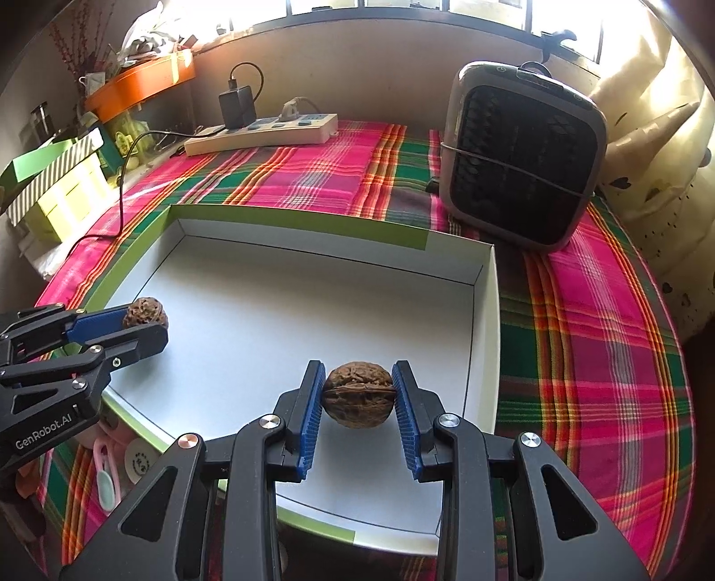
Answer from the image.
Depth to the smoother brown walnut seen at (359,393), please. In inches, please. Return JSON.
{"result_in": 3.9}
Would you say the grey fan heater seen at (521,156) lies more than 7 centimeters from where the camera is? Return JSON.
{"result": true}
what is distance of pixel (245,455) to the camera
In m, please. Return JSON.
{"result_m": 0.060}
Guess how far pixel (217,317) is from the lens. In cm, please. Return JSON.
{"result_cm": 15.2}
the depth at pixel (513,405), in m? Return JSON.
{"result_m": 0.117}
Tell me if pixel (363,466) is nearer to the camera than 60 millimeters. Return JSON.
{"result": false}
